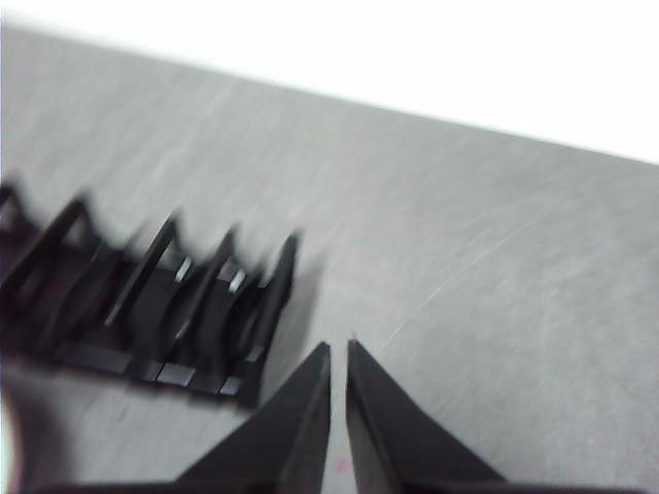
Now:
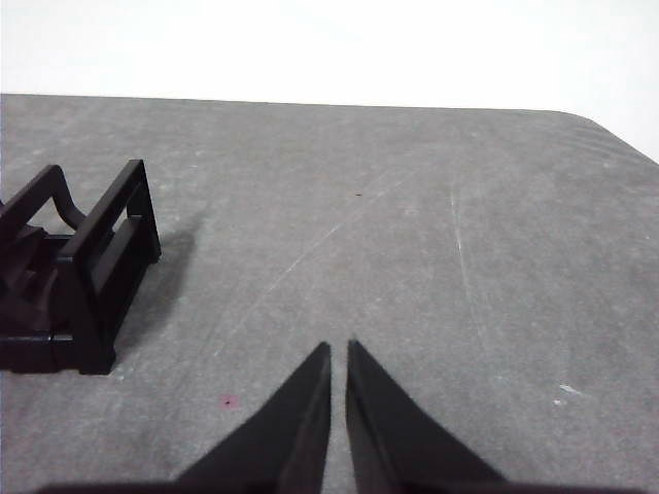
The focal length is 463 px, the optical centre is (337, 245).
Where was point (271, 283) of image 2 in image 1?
[377, 347]
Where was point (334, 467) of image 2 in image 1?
out of view
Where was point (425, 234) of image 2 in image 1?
[514, 316]
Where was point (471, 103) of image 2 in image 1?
[588, 144]
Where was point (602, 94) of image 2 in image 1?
out of view
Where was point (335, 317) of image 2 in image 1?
[426, 396]
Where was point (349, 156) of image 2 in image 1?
[457, 199]
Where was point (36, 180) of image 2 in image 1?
[220, 249]
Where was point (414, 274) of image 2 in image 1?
[497, 362]
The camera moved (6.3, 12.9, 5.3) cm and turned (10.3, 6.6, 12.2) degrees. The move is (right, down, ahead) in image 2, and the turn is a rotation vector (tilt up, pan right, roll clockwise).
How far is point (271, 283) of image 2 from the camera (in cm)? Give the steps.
In image 1: (377, 347)
Lens distortion: small
Corrected for the turn = (377, 347) rotated by (-10.3, -6.6, -12.2) degrees = (355, 432)
Shift in y = 432 - 283 = 149 px
Pixels from centre = 432 - 245 = 187 px
Depth = (focal length * move down - pixels from centre * move ahead) / shift = (463 * 12.9 - 187 * 5.3) / 149 = (5972.7 - 991.1) / 149 = 4981.6 / 149 = 33.4 cm
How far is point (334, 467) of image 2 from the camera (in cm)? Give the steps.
In image 1: out of view, so can't triangulate
Depth by eye ~ 22.2 cm
